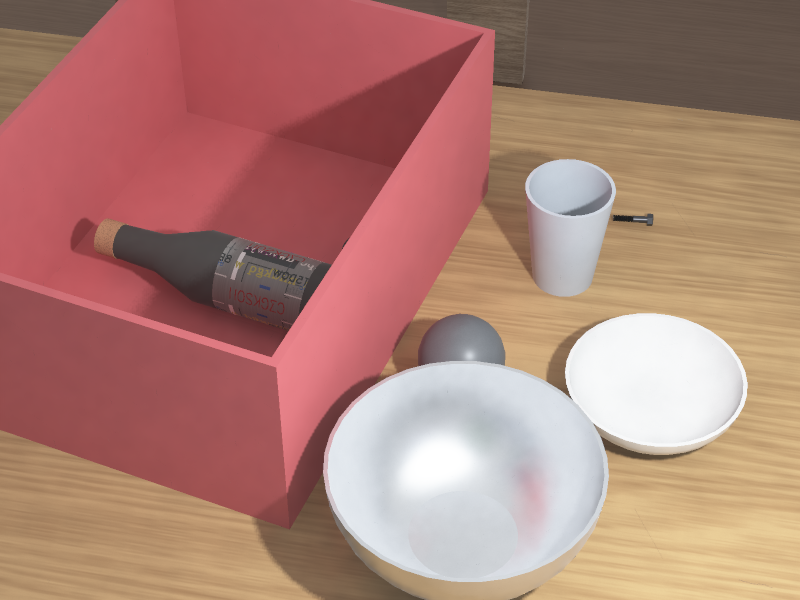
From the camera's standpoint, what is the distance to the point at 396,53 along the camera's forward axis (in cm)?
137.1

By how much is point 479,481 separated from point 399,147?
361 mm

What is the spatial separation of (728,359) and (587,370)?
0.11 meters

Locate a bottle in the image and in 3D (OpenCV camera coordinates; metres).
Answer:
(220,270), at (-0.140, -0.023, 1.291)

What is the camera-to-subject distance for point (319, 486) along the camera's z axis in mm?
1209

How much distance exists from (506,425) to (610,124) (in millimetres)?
412

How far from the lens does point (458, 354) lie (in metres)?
1.22

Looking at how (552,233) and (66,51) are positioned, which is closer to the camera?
(552,233)

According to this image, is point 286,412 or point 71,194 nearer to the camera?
point 286,412

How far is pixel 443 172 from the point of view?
1297 millimetres

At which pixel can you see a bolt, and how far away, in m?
(635, 219), 1.405 m

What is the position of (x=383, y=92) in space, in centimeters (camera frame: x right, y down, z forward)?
(-1.4, -17.7, 140.5)

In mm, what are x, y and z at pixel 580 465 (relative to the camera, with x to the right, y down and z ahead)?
(127, 116, 1160)

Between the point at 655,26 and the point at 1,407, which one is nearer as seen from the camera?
the point at 1,407

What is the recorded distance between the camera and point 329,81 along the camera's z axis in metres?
1.42

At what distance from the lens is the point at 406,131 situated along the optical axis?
1.42 meters

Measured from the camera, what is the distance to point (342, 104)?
1.43 metres

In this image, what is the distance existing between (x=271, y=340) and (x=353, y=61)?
0.26 meters

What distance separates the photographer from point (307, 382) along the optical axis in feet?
3.70
